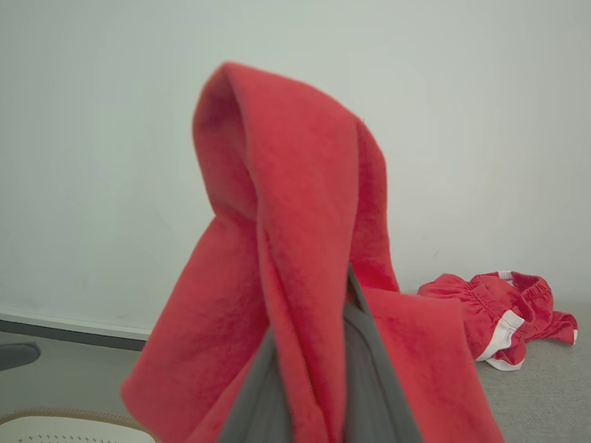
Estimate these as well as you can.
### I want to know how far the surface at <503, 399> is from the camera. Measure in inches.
10.2

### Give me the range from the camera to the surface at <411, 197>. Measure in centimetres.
55.8

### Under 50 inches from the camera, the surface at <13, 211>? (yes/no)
yes

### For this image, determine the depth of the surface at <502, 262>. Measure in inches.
22.3

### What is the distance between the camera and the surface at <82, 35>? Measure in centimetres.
56.7

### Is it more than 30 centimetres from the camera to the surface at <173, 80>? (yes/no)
yes

